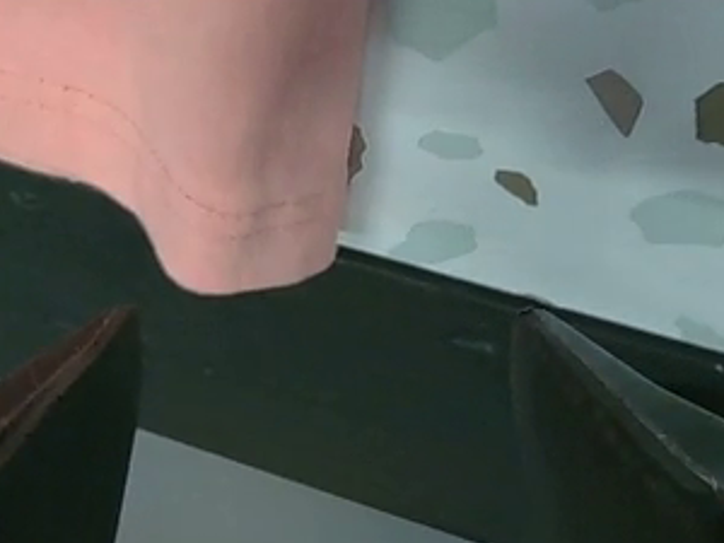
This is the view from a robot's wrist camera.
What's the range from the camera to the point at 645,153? The camera is 16.1 centimeters from the point at 645,153.
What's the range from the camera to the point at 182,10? The camera is 14.9 centimeters from the point at 182,10.
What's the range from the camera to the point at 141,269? The camera is 23.5 centimeters from the point at 141,269.
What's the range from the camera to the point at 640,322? The camera is 19.6 centimeters from the point at 640,322.
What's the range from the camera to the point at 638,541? The camera is 9.0 centimeters from the point at 638,541.
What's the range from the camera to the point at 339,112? The camera is 16.4 centimeters from the point at 339,112.
